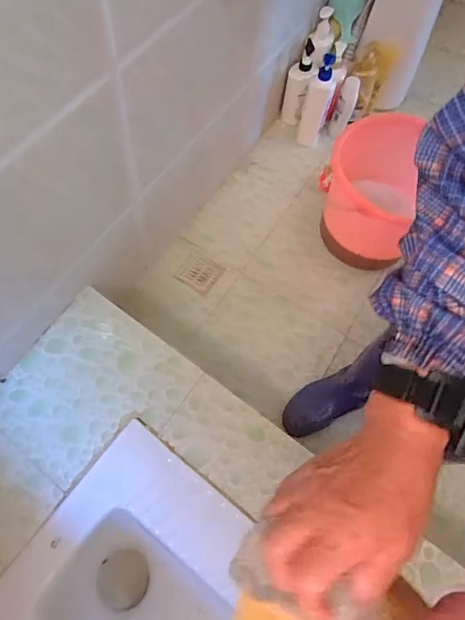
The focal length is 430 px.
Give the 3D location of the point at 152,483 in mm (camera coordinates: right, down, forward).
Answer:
(-134, 284, 730)

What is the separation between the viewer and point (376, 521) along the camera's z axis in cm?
29.4

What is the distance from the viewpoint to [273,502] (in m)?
0.340

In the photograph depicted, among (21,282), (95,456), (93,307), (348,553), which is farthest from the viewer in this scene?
(93,307)

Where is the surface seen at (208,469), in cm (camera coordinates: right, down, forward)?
(-4.2, 26.4, 74.5)

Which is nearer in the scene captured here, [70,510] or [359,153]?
[70,510]

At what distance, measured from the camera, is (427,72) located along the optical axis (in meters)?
1.244

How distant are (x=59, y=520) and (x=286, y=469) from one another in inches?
14.79

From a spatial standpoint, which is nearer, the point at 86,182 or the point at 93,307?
the point at 86,182

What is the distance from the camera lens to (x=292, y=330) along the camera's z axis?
1048mm

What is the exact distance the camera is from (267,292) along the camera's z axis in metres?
1.075

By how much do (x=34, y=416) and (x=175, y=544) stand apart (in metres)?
0.315

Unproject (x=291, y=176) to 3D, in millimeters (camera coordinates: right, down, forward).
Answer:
(158, -364, 1157)

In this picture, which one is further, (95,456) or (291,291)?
(291,291)

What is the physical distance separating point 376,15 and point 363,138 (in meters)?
0.430

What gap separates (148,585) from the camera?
32.12 inches

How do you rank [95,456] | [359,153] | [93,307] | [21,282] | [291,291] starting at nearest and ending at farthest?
[21,282] < [95,456] < [93,307] < [359,153] < [291,291]

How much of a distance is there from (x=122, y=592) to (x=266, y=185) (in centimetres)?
94.7

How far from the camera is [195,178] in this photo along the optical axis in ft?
3.210

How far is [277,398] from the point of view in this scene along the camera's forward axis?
3.213 feet

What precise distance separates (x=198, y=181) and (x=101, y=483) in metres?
0.664

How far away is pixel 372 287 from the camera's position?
3.574 ft

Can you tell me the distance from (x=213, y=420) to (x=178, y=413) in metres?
0.063
